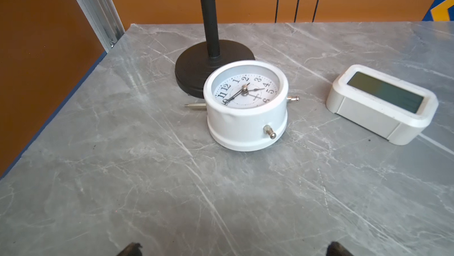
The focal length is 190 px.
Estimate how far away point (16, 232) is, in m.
0.16
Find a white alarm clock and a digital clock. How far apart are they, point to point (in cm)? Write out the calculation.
White alarm clock: pixel (245, 106), depth ≈ 17.6 cm
Digital clock: pixel (382, 103), depth ≈ 18.4 cm
Gap across the image ≈ 13.2 cm
Depth gap = 18.4 - 17.6 = 0.8 cm
Distance = √(gap across the image² + depth gap²) = √(13.2² + 0.8²) = 13.2 cm
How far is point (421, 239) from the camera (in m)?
0.14
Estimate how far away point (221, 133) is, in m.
0.19
